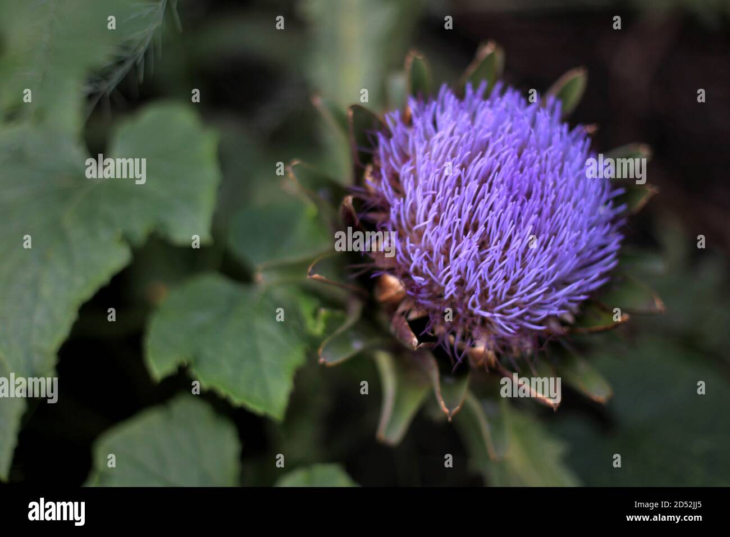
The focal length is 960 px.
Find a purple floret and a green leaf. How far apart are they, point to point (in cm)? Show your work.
Purple floret: at (495, 214), depth ≈ 32.8 cm
Green leaf: at (231, 340), depth ≈ 37.5 cm
Difference across the image ≈ 10.7 cm
Depth difference = 37.5 − 32.8 = 4.7 cm
Straight-line distance = √(difference across the image² + depth difference²) = √(10.7² + 4.7²) = 11.7 cm
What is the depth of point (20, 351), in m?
0.35
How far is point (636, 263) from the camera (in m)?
0.37
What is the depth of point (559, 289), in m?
0.34
